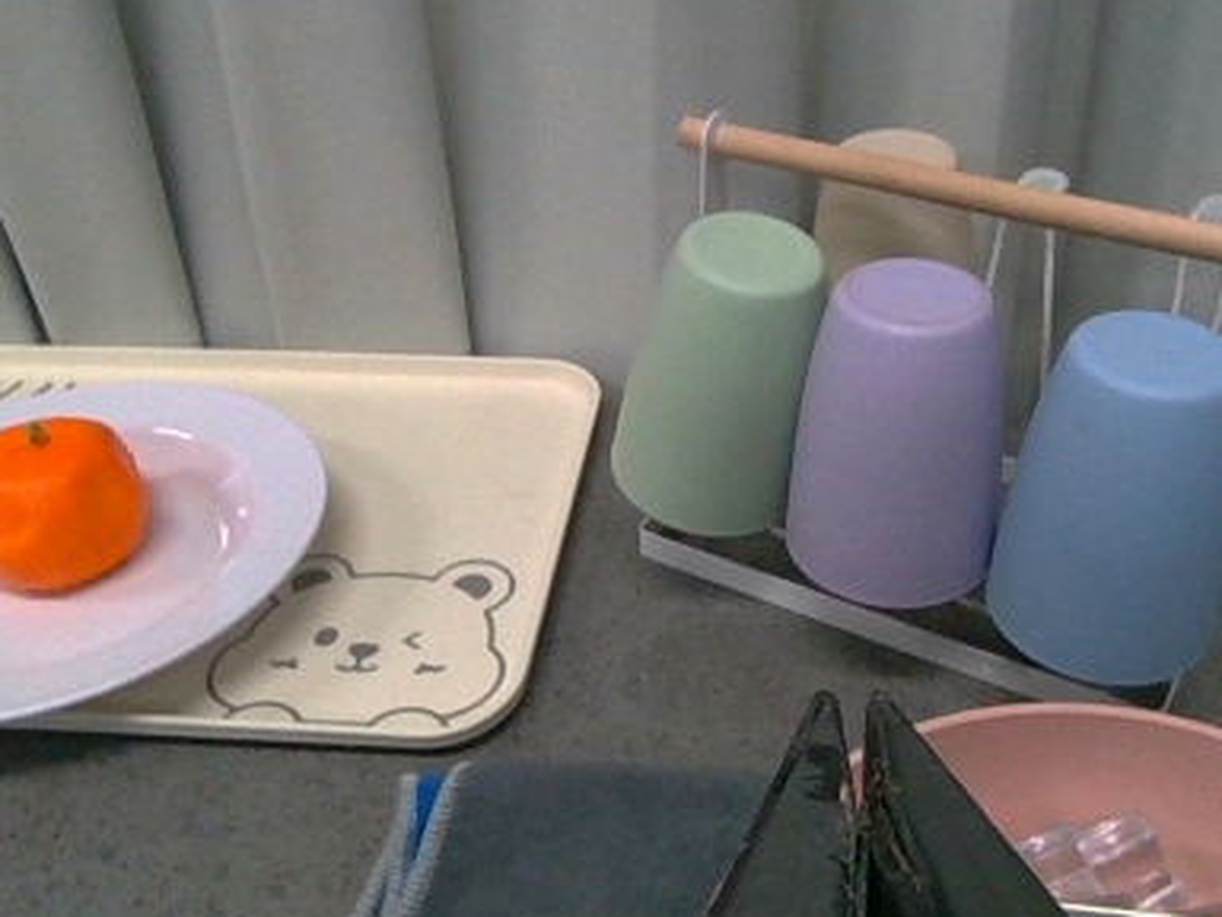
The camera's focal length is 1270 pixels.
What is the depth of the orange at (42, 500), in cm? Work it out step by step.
Physical size ≈ 7.2 cm
Edge pixels: (6, 427), (84, 583)
Apparent size = √((84 - 6)² + (583 - 427)²) = 174 px
Depth = focal length · physical size / apparent size = 1270 · 7.2 / 174 = 52.6 cm
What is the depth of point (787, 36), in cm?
58.6
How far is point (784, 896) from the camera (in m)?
0.076
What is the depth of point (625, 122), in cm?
58.9
